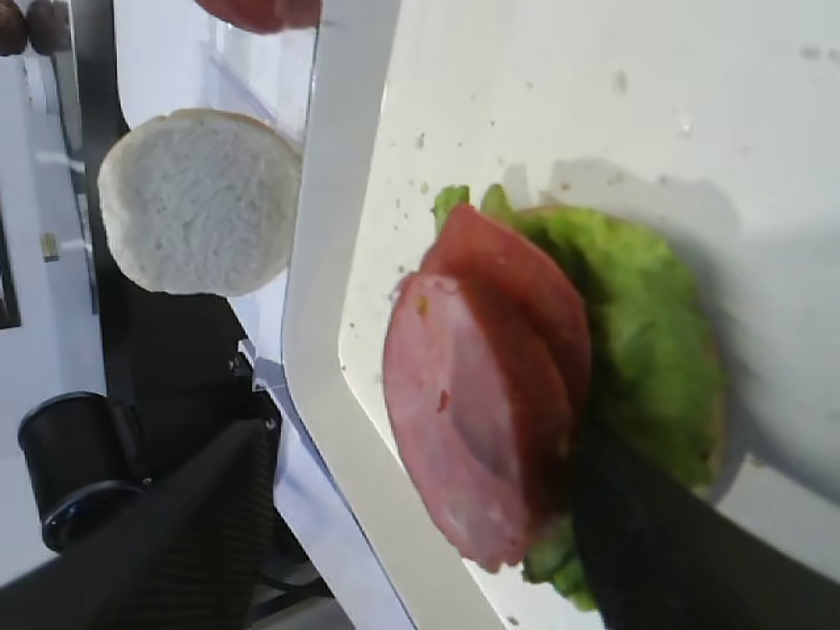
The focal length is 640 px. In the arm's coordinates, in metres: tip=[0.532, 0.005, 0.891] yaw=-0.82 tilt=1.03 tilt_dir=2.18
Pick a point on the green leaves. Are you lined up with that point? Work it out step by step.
Green leaves: at (642, 341)
Where the gripper would land if lowered vertically: (488, 452)
Error right in the image ≈ 0.013 m
Error up in the image ≈ 0.023 m
Image right, in the arm's axes = (cos(yaw), sin(yaw)) = (cos(-0.82), sin(-0.82)) = (0.682, -0.731)
Image up, in the arm's axes = (-sin(yaw), cos(yaw)) = (0.731, 0.682)
Move = error right × image right + error up × image up = 0.013 × (0.682, -0.731) + 0.023 × (0.731, 0.682) = (0.026, 0.006) m
Target = tip + move = (0.532, 0.005) + (0.026, 0.006) = (0.558, 0.011) m
Distance to move = √(0.026² + 0.006²) = 0.027 m
Lined up (within 0.02 m)? 0.027 ≥ 0.02, so no
